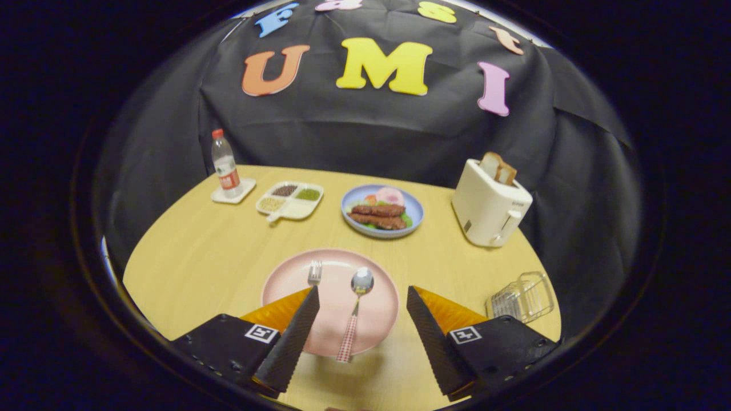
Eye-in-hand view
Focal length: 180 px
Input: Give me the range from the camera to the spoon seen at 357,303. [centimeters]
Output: 24.6 cm.
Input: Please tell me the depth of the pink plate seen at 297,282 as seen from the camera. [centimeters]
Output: 26.1 cm.
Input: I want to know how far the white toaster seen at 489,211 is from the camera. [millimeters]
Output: 337 mm.
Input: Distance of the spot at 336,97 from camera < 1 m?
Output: Yes.
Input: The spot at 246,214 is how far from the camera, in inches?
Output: 15.7 in.
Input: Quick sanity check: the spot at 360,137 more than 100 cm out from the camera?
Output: No.
